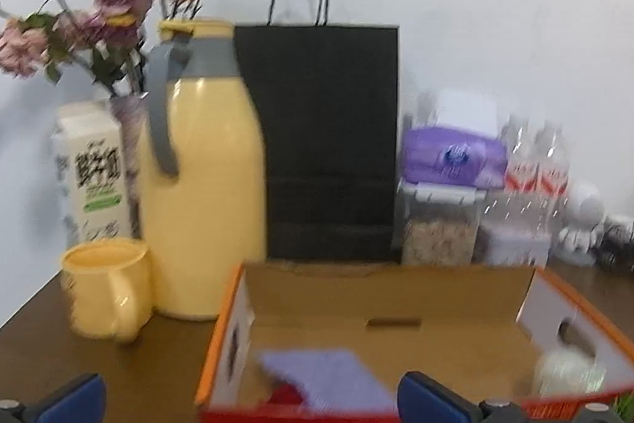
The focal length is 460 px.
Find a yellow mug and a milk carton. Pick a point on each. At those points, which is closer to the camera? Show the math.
Yellow mug: at (106, 288), depth: about 43.0 cm
Milk carton: at (93, 177), depth: about 53.5 cm
Depths: 43.0 < 53.5
Answer: yellow mug
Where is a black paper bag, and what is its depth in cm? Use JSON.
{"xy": [330, 140], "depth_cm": 56.5}
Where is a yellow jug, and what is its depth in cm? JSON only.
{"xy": [201, 196], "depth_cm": 45.0}
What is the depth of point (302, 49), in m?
0.531
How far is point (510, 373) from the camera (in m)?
0.378
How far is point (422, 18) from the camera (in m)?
0.590
